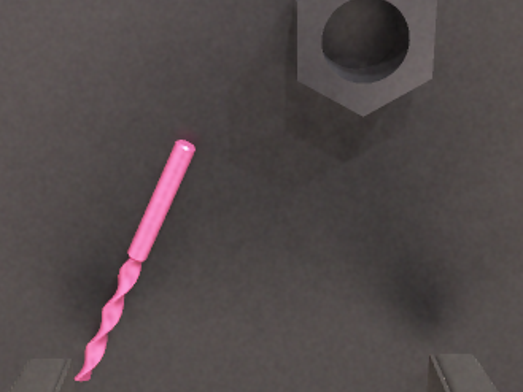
For alignment with the drill bit, the direction of travel is left.
The distance from the camera to the drill bit is 6.3 in.
To be in line with the nut, the fingertips should slide 1.0 in right.
For the arm to point straight at the drill bit, its up/down shift in the gripper's own frame is 1.0 in up.
